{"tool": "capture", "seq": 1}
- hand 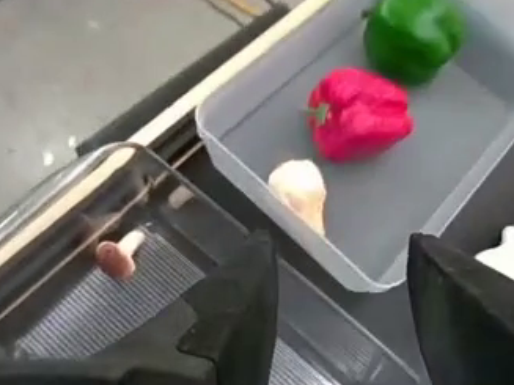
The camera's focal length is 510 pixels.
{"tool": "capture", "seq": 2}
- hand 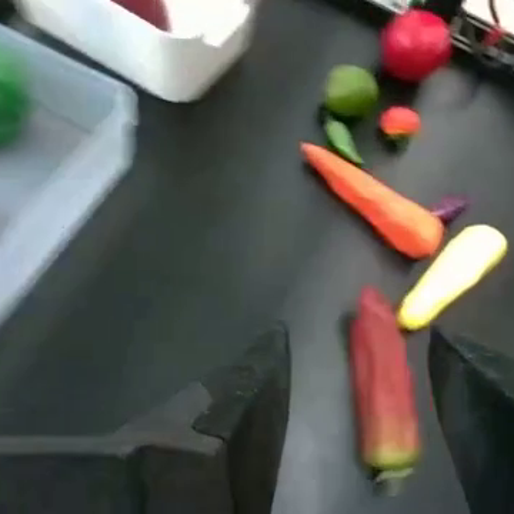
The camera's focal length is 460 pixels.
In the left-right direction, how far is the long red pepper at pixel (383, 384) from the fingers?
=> 3.4 cm right
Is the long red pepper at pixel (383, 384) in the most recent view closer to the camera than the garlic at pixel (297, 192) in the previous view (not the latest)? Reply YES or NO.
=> YES
